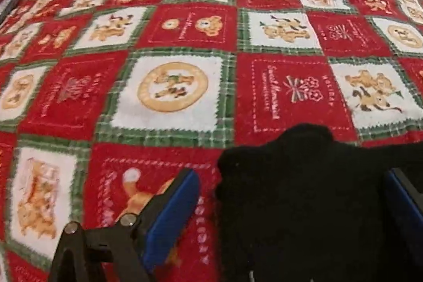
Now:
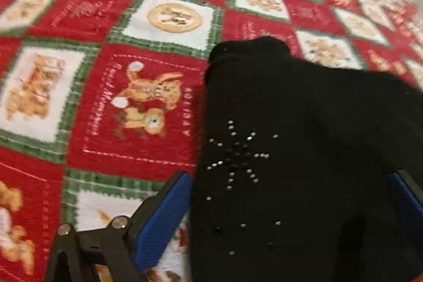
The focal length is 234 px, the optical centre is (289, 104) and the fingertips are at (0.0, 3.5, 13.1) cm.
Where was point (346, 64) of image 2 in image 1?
[399, 100]
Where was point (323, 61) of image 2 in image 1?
[370, 103]
